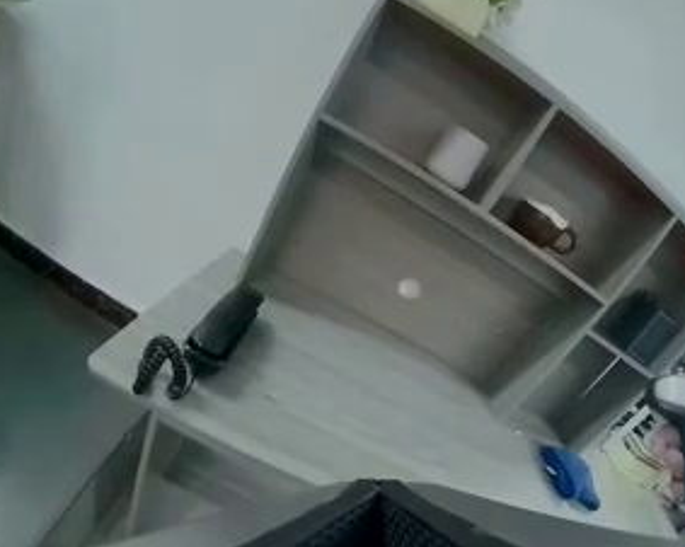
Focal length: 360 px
Judging by depth only, is the point at (144, 458) nearer to the viewer than the point at (533, 175)?
Answer:
Yes
Could you estimate how far the phone at (226, 325) is from the camera in centimetres?
Answer:
47.2
In the actual world, the phone at (226, 325) is how far from the point at (533, 175) in centimetres?
Answer:
62.4
Where along the depth axis is the point at (139, 417), counting from the camera in centimetres?
Answer:
78.8
Camera-to-point at (93, 173) range in centimetres?
Answer:
83.0
Let me know whether the point at (424, 238) is farther from the camera than 41 cm.
Answer:
Yes
Tell me how far into the scene the point at (127, 422) sits, measured from the camera. [centimetres]
Answer:
76.0
